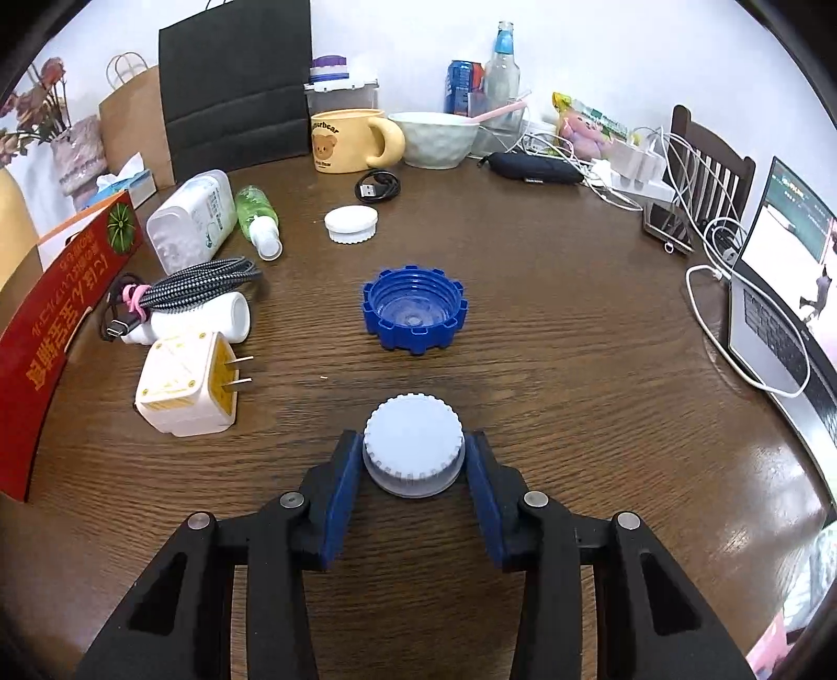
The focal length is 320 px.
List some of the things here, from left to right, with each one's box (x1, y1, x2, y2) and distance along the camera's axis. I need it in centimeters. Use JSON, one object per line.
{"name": "white power adapter", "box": [135, 331, 253, 437], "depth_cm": 10.8}
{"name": "clear plastic bottle", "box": [235, 185, 282, 260], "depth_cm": 20.6}
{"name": "yellow bear mug", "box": [311, 109, 405, 174], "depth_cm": 31.0}
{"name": "blue plastic cap", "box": [362, 265, 468, 355], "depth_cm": 15.9}
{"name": "white bowl", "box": [389, 112, 479, 169], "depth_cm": 31.5}
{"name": "black pouch", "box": [478, 152, 584, 184], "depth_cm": 33.7}
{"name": "white power adapter", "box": [608, 140, 675, 205], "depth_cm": 36.1}

